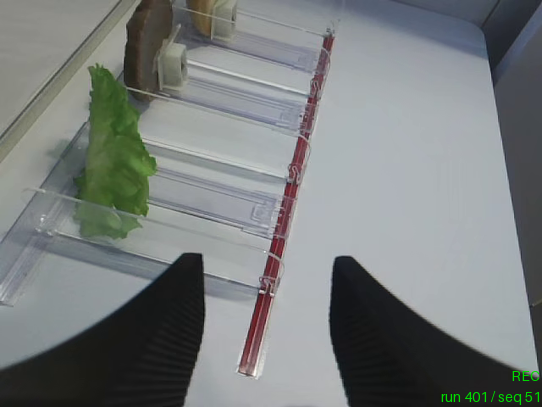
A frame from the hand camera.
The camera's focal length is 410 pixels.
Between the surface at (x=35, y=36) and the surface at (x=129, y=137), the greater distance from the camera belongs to the surface at (x=35, y=36).
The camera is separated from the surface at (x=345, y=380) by 10.5 centimetres.
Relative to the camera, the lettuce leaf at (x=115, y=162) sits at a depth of 26.3 centimetres.
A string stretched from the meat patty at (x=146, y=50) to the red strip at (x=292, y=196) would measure 16.6 centimetres.
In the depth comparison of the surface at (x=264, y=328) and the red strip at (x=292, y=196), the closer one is the surface at (x=264, y=328).
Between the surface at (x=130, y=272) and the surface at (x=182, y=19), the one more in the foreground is the surface at (x=130, y=272).
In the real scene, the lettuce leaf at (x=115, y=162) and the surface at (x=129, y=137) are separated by 2.2 centimetres, point to point.
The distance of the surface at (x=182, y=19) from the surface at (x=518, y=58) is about 39.2 centimetres.
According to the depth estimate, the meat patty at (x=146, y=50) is 33.1 centimetres from the camera.
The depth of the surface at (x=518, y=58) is 48.9 centimetres.
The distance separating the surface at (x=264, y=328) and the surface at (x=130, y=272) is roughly 10.1 centimetres.
